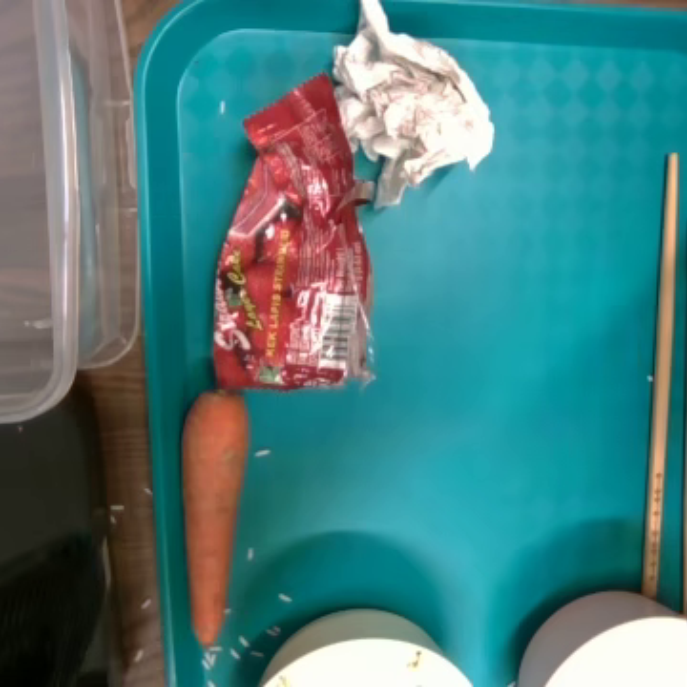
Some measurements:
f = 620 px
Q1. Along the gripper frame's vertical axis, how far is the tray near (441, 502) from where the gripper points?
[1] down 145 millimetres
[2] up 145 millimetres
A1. 1

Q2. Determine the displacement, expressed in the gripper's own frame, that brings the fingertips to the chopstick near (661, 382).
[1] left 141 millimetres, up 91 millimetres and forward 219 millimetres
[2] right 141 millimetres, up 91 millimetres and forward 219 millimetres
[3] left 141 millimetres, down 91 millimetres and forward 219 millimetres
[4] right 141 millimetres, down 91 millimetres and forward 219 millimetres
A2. 4

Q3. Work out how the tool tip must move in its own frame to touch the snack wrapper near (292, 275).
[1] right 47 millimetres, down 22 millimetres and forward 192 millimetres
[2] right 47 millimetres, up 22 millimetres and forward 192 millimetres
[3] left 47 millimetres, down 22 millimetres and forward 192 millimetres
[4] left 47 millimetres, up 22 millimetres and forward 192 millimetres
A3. 3

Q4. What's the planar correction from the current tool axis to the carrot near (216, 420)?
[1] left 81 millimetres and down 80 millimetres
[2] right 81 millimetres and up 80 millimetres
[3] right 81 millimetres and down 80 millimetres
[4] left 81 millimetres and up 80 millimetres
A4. 1

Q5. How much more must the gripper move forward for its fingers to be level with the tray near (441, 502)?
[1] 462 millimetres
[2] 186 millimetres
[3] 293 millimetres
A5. 2

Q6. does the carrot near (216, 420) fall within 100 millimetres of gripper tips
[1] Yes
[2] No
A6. 2

